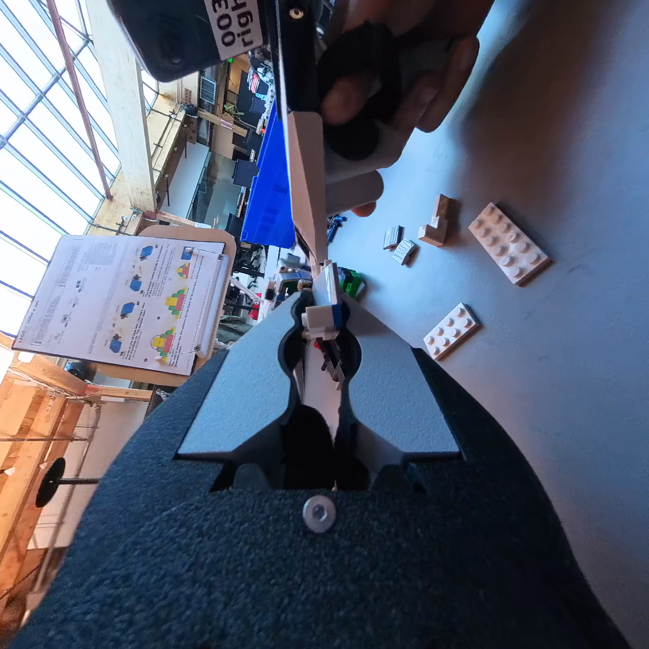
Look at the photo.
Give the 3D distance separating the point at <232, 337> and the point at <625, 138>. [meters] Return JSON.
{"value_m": 3.874}
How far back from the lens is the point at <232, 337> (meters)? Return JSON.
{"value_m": 3.714}
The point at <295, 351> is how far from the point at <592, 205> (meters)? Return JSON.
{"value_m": 0.127}
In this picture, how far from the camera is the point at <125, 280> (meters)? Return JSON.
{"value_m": 0.587}
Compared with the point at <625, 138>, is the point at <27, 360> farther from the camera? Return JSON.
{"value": true}
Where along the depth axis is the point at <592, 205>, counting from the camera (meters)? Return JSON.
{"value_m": 0.104}
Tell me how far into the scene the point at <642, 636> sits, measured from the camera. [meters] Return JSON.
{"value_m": 0.073}
